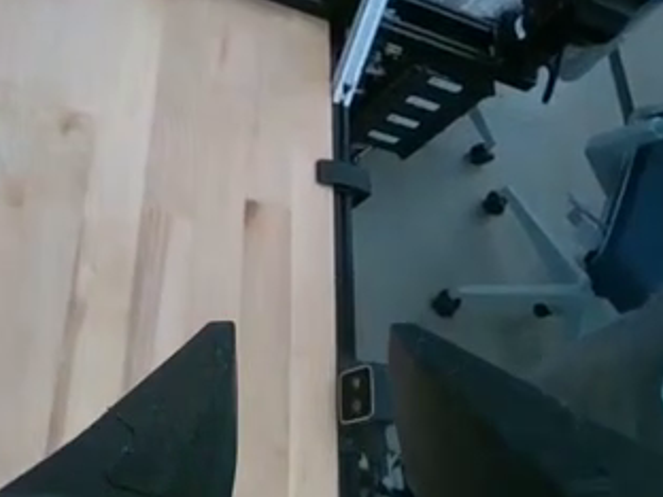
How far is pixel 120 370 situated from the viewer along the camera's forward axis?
1.643ft

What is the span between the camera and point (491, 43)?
0.852 meters

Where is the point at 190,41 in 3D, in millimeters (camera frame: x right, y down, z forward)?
(-138, -202, 653)

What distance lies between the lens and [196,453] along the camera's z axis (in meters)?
0.069

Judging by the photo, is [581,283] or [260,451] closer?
[260,451]

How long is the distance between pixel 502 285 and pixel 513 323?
155 mm

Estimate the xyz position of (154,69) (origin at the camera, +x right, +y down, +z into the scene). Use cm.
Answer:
(-16.5, -16.7, 61.8)

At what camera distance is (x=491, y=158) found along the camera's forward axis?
6.929 feet

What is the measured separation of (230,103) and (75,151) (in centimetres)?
16.5

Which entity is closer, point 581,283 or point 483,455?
point 483,455

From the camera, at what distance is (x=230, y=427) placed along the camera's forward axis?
0.093 m

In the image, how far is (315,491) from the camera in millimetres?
548

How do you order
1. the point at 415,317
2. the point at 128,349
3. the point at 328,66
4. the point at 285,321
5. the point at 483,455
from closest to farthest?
the point at 483,455 < the point at 128,349 < the point at 285,321 < the point at 328,66 < the point at 415,317

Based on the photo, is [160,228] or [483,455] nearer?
[483,455]

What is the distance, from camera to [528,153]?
2.233 m

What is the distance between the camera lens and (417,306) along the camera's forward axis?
1774 millimetres

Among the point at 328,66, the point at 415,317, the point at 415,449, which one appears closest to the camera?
the point at 415,449

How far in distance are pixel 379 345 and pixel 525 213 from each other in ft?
2.039

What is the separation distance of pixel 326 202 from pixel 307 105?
10.9cm

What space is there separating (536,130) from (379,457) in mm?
1918

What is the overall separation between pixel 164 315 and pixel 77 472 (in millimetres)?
489

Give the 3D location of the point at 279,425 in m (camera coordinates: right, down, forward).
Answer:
(-0.043, 0.141, 0.552)

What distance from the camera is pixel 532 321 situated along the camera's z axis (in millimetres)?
1949
